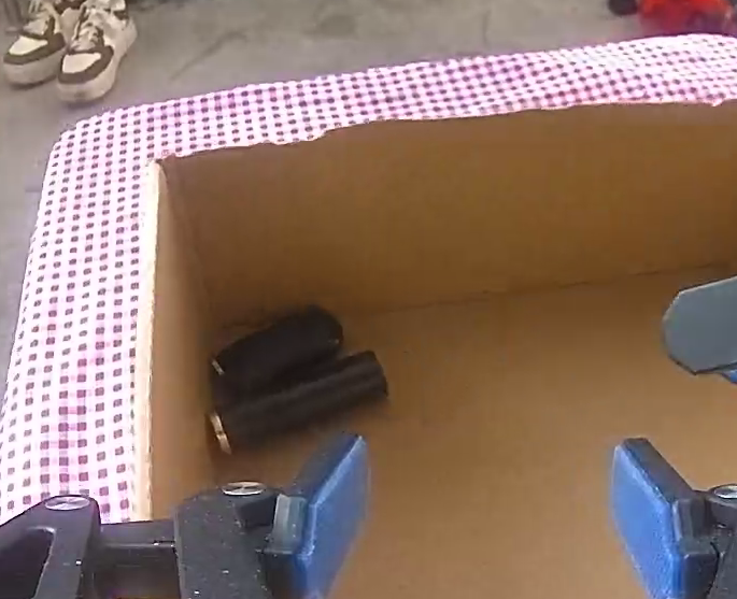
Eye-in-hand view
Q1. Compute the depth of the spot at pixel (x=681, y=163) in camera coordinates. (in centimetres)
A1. It's about 34.0 centimetres away.

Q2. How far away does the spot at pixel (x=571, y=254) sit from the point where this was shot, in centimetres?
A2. It's roughly 37.5 centimetres from the lens.

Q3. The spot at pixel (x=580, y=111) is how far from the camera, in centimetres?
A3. About 31.7 centimetres from the camera.

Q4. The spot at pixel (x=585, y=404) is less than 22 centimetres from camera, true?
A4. No

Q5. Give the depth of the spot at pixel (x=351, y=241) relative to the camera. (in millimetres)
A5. Depth: 353 millimetres.

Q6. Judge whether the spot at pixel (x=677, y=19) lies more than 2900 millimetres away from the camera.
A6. No

